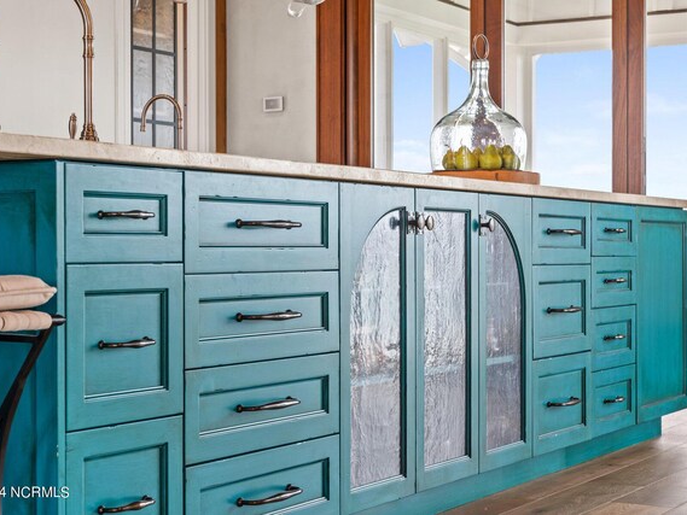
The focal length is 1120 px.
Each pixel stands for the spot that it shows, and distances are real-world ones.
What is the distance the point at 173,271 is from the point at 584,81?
365 cm

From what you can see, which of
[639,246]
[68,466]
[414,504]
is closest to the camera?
[68,466]

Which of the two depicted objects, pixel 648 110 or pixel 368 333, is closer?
pixel 368 333

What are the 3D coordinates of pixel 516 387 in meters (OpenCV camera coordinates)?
(0.45, 0.34, 2.95)

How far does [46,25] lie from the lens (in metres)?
4.94

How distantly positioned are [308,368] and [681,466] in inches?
62.2

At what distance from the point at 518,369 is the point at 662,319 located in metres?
1.08

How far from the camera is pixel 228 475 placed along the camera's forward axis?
78.9 inches

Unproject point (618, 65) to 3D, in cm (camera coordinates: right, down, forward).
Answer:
(122, -85, 499)

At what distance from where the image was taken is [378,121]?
18.6 feet

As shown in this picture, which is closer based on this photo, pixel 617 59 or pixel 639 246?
pixel 639 246

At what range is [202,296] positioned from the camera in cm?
196

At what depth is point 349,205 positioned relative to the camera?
2.31 meters

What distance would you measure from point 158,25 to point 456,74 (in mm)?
1487

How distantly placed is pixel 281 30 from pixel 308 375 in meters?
3.96

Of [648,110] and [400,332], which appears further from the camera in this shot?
[648,110]

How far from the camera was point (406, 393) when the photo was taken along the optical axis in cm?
250

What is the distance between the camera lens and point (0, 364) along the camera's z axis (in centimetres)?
173

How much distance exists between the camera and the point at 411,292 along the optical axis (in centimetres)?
252

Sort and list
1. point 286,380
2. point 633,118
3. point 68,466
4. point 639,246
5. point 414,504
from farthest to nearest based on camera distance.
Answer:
1. point 633,118
2. point 639,246
3. point 414,504
4. point 286,380
5. point 68,466

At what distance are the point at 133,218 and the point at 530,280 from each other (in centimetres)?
146

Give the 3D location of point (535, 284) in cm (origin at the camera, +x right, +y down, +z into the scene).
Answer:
(52, 7, 303)

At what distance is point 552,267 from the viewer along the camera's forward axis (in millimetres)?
3130
